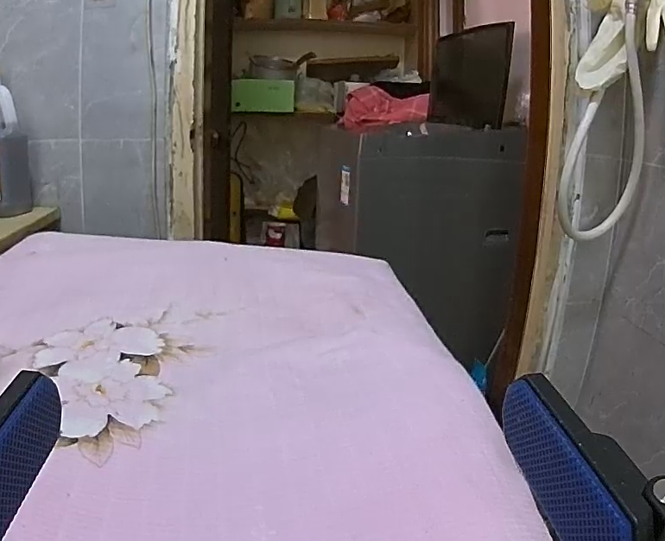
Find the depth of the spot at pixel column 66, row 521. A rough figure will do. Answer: About 0.21m from the camera.
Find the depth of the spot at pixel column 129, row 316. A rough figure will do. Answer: About 0.44m from the camera.
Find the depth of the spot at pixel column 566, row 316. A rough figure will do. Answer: About 1.01m from the camera.
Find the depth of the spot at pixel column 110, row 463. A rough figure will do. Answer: About 0.26m from the camera.
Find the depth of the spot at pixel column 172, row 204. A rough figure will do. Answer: About 0.88m from the camera.
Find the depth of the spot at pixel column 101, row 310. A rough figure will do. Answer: About 0.44m from the camera.
